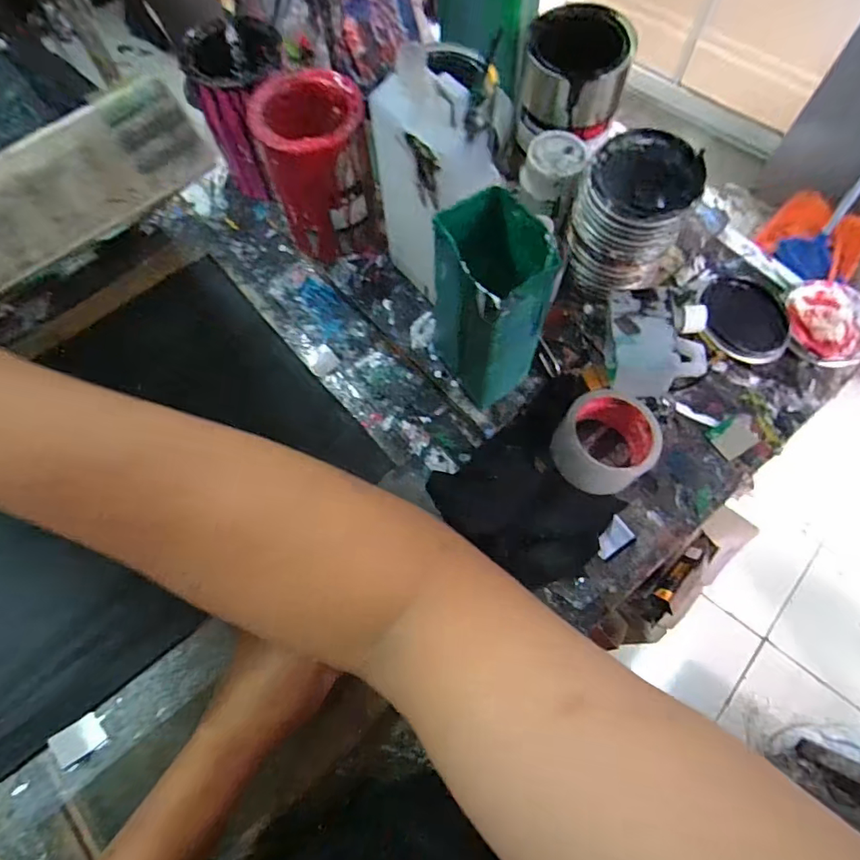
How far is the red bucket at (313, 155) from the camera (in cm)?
55.1
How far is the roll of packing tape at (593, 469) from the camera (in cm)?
49.5
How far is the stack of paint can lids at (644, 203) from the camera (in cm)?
50.6
